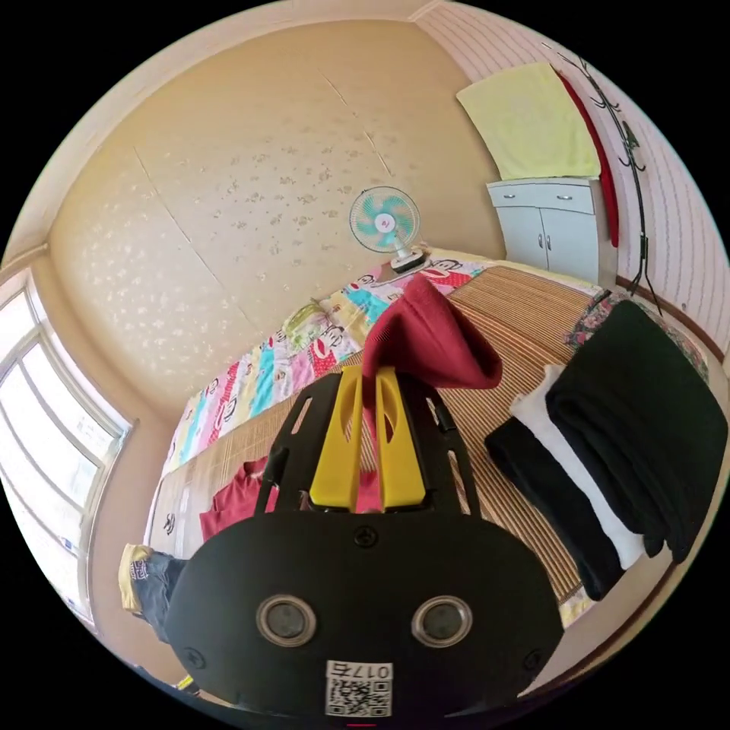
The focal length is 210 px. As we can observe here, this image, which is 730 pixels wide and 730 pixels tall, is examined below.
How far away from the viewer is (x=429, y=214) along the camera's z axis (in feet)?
4.07

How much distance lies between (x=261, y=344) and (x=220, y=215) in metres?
0.94

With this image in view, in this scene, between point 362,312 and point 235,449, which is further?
point 362,312

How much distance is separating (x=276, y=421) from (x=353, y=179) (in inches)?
57.54

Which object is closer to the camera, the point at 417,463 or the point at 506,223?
the point at 417,463

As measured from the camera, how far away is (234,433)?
80.8 centimetres

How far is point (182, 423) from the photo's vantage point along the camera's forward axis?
1267mm

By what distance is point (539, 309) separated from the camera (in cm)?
49.5

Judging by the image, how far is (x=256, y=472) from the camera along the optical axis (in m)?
0.57

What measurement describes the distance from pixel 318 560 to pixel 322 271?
4.870ft

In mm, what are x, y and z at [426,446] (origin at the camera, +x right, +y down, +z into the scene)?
(22, 28, 74)

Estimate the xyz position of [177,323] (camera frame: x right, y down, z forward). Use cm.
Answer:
(-138.6, -35.3, 118.3)

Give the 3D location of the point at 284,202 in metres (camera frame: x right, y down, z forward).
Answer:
(-0.510, -1.046, 1.023)

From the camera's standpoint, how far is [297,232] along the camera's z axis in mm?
1146

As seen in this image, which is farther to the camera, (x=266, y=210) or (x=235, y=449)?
(x=266, y=210)

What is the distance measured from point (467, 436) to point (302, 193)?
151.0 cm

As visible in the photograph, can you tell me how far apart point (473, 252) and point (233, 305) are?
1.85 meters

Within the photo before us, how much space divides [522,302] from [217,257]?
5.379 feet

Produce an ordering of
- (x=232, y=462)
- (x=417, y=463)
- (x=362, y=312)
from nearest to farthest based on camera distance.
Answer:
(x=417, y=463) → (x=232, y=462) → (x=362, y=312)

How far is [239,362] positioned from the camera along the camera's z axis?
4.662ft

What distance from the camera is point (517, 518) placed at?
24.6cm

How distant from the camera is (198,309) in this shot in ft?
3.93

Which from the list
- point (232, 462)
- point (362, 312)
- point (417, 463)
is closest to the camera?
point (417, 463)
